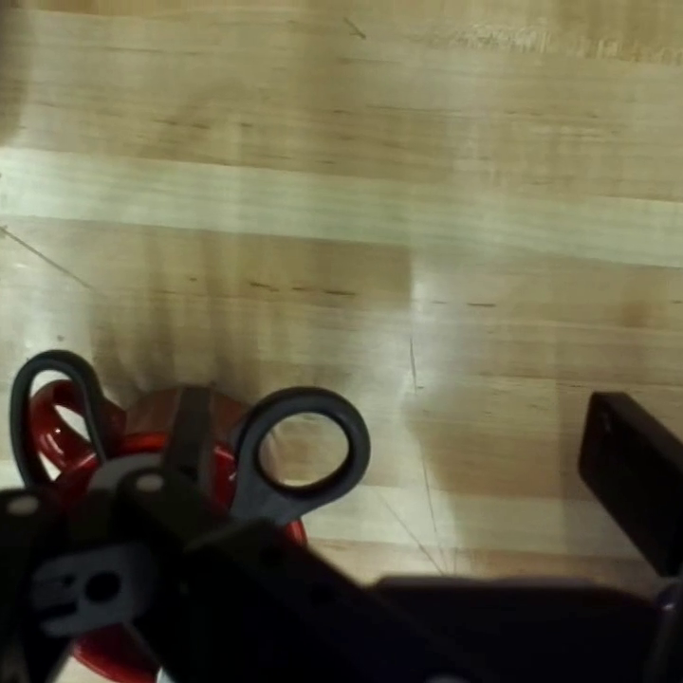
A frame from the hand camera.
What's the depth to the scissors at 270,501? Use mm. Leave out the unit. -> 209
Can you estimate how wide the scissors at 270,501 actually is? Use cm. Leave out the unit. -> 4.1
